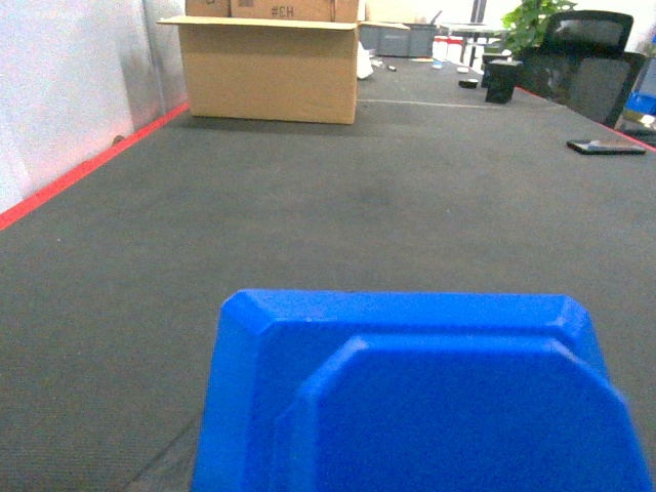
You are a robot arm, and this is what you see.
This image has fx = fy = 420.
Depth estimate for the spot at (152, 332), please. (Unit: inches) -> 16.1 inches
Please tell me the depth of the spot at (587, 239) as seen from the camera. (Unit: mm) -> 615 millimeters
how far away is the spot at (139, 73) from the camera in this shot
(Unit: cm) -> 104.0 centimeters
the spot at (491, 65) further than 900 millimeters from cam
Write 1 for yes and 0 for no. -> 1
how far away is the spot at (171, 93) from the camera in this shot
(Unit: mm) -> 1232 millimeters
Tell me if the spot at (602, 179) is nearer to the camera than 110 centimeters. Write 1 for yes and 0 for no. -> 1
